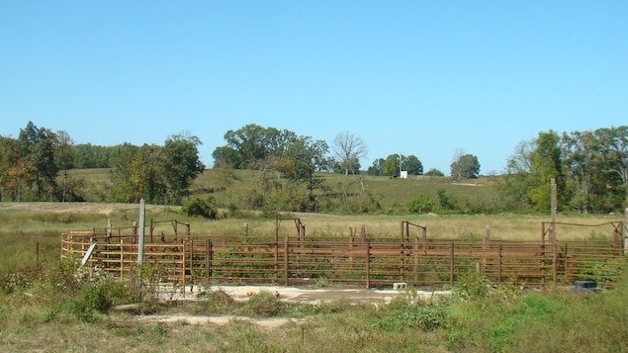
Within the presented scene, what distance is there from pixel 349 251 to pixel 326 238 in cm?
274

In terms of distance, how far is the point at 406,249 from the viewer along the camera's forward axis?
23.3 m

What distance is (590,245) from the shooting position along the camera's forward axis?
24854 millimetres

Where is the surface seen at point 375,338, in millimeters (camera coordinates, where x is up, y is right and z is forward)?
(-2828, 1069, 11159)

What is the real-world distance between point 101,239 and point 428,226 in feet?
73.3

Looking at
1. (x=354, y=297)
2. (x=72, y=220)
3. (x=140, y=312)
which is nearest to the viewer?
(x=140, y=312)

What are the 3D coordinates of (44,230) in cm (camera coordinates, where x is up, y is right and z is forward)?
(-390, -1930, 4589)

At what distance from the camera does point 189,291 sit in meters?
20.4

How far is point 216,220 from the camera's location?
53.7 metres

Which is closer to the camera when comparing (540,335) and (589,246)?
(540,335)

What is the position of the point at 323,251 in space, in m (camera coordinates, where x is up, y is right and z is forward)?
(-2.76, 0.36, 23.50)

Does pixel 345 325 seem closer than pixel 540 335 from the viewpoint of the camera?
No

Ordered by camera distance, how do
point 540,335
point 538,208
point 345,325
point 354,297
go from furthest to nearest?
point 538,208
point 354,297
point 345,325
point 540,335

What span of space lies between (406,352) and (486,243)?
1397 centimetres

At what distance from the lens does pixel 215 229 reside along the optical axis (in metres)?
39.4

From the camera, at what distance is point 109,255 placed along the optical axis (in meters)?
24.3

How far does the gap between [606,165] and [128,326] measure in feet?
254

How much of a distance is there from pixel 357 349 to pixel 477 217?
175 feet

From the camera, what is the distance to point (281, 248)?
24.9 meters

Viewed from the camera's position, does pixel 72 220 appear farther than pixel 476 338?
Yes

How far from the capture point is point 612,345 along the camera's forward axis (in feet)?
28.6

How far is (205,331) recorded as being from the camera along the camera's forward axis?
13.4 meters

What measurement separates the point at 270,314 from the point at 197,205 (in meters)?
42.2
